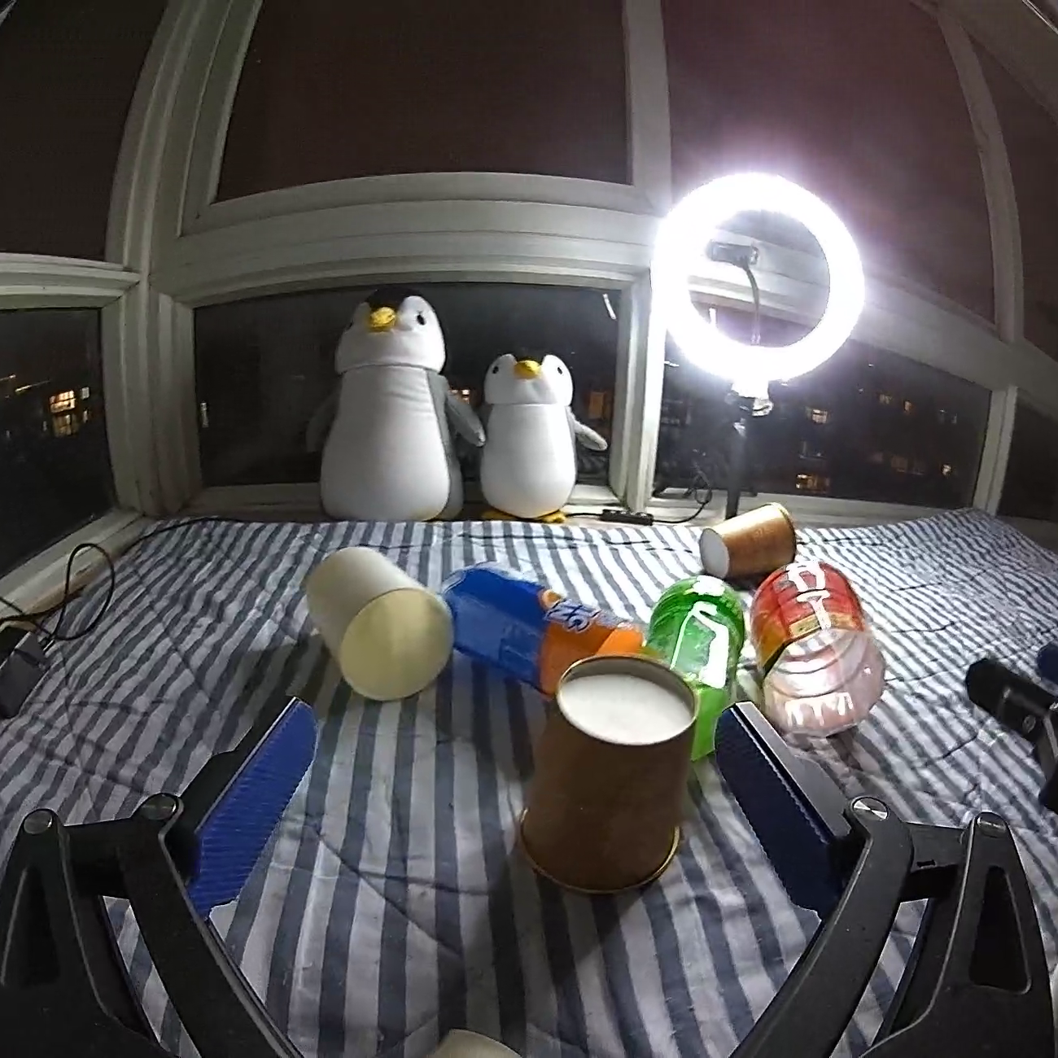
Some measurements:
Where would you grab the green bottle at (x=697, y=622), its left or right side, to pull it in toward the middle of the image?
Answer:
Left
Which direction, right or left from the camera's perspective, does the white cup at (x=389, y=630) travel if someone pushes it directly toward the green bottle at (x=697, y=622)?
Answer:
Right
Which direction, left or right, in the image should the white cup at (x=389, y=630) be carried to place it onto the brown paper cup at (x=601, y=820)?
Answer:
Right
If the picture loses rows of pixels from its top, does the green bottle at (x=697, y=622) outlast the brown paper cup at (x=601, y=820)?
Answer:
No
